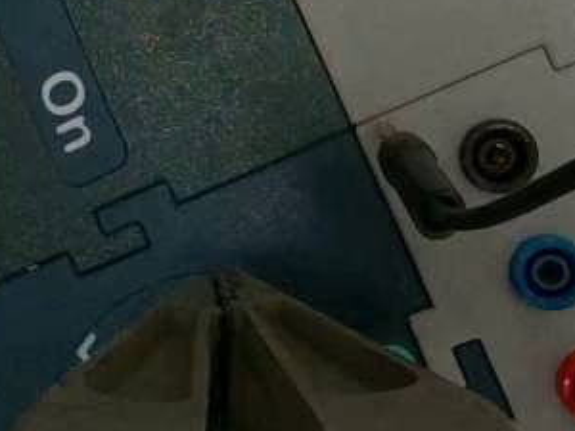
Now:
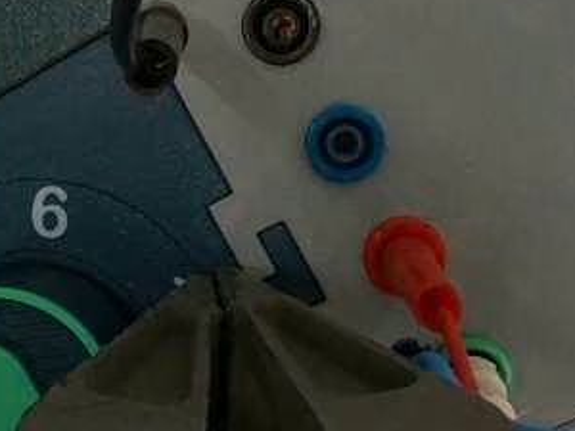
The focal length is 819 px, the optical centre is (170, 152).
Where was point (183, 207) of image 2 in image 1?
[380, 316]
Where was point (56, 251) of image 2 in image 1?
hidden
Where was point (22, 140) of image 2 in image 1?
[227, 235]
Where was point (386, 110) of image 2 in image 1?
out of view
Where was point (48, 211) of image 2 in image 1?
hidden
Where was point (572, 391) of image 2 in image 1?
out of view
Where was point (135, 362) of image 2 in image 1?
on the gripper
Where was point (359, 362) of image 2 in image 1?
on the gripper
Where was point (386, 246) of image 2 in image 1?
out of view
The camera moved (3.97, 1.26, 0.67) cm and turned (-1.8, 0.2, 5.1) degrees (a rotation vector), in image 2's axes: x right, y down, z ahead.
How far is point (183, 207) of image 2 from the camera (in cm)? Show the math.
In image 1: (380, 316)
Lens distortion: small
Without the rotation = (380, 316) rotated by (1.8, -0.2, -5.1) degrees = (388, 270)
Disparity in x = 388 - 183 = 205 px
Pixels from centre = 388 - 170 = 218 px
Depth = (focal length × move right - pixels from centre × move ahead) / disparity = (819 × 3.97 - 218 × 0.67) / 205 = (3251.43 - 146.06) / 205 = 3105.37 / 205 = 15.1 cm
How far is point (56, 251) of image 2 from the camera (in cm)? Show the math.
In image 1: hidden, so can't triangulate
Depth by eye ≈ 15.4 cm
